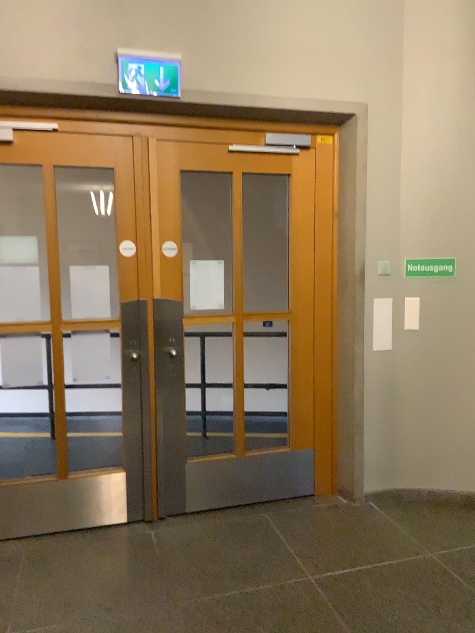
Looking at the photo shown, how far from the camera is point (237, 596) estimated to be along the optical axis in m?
2.41

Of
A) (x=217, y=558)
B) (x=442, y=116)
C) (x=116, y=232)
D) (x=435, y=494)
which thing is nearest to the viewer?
(x=217, y=558)

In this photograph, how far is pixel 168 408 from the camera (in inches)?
124

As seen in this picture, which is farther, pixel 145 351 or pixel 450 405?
pixel 450 405

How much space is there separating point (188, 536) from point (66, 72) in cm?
257

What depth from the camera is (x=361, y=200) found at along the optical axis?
3.16 metres

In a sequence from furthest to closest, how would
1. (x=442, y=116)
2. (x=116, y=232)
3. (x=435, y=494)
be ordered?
(x=435, y=494), (x=442, y=116), (x=116, y=232)

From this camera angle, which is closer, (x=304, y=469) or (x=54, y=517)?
(x=54, y=517)

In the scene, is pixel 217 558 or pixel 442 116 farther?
pixel 442 116

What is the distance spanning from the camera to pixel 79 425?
13.5 feet

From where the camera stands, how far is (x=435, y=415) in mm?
3361

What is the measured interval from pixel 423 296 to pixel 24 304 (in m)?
2.37

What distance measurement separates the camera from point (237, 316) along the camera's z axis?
321 centimetres

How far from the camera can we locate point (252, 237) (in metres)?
4.97

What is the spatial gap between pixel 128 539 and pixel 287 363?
1.40 meters

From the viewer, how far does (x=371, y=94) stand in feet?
10.3

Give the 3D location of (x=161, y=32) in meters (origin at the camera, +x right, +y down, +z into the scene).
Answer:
(-0.40, -1.47, 2.79)

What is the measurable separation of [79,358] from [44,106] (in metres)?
1.36

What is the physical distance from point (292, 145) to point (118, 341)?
61.3 inches

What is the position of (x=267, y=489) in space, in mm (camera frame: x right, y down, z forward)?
(196, 1150, 3363)

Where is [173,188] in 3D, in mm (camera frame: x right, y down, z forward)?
(-365, -701, 3035)

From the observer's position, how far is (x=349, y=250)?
3.19 m

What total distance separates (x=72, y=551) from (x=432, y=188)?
2954mm
